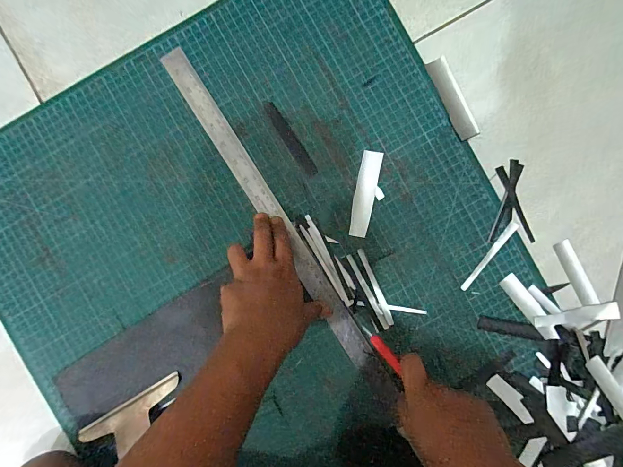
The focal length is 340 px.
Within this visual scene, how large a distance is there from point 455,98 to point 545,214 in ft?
0.575

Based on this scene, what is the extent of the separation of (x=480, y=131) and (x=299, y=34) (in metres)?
0.242

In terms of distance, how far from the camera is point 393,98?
1.309 ft

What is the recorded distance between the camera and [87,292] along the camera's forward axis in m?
0.416

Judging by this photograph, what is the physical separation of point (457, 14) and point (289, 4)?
198 millimetres

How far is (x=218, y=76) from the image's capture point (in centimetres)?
40.0

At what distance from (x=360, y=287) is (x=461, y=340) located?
0.453 ft

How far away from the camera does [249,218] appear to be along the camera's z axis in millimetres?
403

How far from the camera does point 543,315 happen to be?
15.72 inches

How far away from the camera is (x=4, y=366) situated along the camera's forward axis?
0.422 m

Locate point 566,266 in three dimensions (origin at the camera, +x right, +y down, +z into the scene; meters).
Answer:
(0.302, 0.040, 0.399)

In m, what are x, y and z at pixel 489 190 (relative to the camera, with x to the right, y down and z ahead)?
(0.212, -0.051, 0.400)

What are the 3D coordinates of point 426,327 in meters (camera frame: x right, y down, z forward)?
(0.139, 0.114, 0.406)

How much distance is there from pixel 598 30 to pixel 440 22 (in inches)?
7.13

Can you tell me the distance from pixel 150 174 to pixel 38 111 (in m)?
0.162

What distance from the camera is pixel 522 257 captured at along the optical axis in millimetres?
401

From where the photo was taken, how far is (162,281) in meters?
0.412

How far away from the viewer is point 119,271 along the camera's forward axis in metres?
0.414
